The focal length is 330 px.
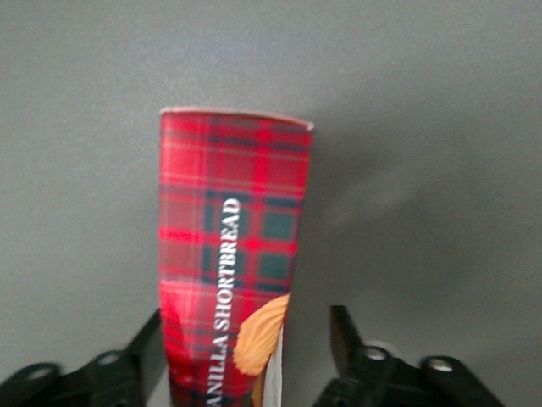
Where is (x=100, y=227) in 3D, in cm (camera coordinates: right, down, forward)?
(-10.5, 1.2, 19.8)

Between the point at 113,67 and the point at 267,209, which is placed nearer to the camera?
the point at 267,209

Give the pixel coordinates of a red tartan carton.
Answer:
[233, 246]

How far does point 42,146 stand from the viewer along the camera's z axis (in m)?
0.19

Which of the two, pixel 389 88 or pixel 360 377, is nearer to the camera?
pixel 360 377

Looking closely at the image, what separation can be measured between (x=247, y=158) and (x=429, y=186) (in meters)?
0.14

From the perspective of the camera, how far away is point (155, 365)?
12.9cm

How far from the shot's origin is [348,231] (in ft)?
0.64

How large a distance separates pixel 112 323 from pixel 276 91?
0.18 m

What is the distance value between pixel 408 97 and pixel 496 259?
0.11 m

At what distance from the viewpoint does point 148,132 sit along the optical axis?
0.18 m

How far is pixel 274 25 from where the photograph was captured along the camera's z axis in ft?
0.56

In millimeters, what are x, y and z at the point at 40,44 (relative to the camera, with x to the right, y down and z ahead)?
(-125, -87, 175)

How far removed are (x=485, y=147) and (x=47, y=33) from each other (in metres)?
0.24

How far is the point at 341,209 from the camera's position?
19.2 centimetres

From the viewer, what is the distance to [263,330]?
3.81 inches

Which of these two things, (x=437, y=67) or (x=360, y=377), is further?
(x=437, y=67)

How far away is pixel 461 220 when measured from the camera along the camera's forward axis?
191mm
